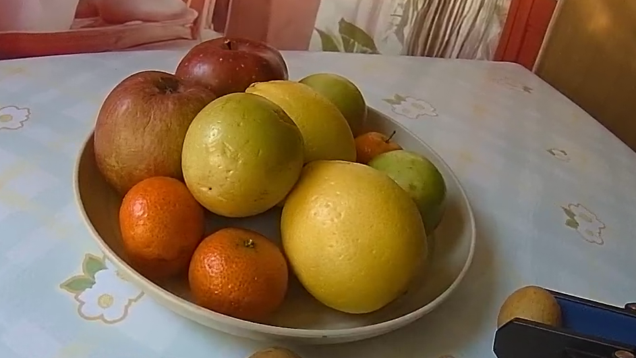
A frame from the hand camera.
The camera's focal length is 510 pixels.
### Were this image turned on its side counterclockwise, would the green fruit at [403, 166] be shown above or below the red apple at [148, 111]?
Above.

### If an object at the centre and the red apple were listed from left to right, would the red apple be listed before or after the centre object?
Before.

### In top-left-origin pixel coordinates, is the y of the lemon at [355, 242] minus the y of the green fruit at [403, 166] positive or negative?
Positive.

